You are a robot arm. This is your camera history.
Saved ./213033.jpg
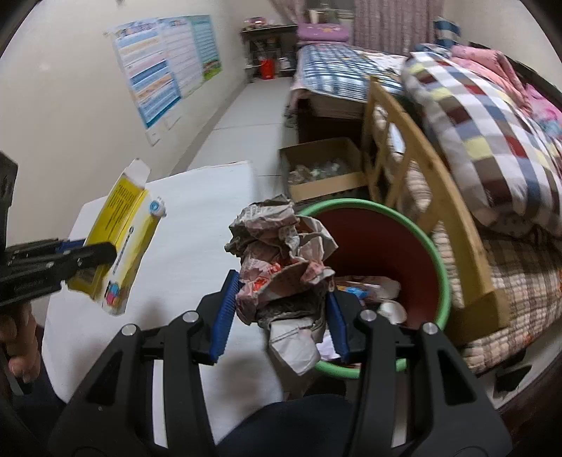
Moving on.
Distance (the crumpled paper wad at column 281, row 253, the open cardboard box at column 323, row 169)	81cm
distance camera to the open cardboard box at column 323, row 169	87cm
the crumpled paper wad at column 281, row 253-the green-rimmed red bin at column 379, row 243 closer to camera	The crumpled paper wad
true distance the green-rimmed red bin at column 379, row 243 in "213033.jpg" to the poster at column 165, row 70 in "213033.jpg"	132cm
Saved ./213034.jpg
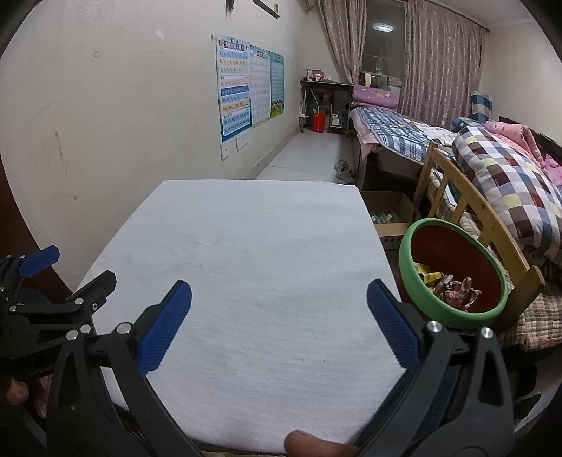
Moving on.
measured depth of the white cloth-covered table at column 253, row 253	35cm
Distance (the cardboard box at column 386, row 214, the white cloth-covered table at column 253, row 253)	83cm
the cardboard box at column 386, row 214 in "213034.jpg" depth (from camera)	96cm
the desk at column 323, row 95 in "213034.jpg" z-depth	258cm
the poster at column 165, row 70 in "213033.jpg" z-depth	87cm
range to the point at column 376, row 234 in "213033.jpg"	33cm
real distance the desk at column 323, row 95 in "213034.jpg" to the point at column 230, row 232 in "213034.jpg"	289cm
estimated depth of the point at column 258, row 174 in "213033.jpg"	112cm
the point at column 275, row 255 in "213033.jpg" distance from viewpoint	11cm
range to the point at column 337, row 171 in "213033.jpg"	85cm
